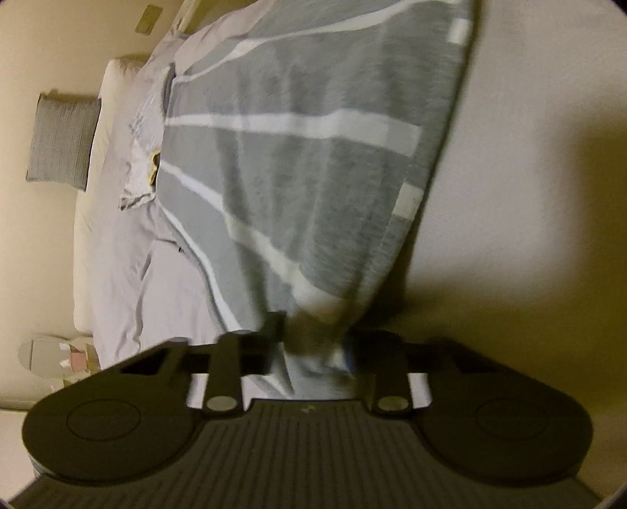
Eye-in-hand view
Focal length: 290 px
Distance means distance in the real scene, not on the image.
The Euclidean distance from the spot at <451, 369> to the spot at <385, 372> measures two centimetres.
Of the spot at <529, 386> and the spot at <141, 120>, the camera is farther from the spot at <141, 120>.
Of the spot at <70, 280> and the spot at <385, 372>, the one nearer the lens is the spot at <385, 372>.
The distance between the lens and the spot at <451, 369> is seven centimetres.
The distance from the camera to the spot at <157, 283> is forty-two centimetres.
Seen from the camera, the spot at <490, 441> lies at a depth of four centimetres.
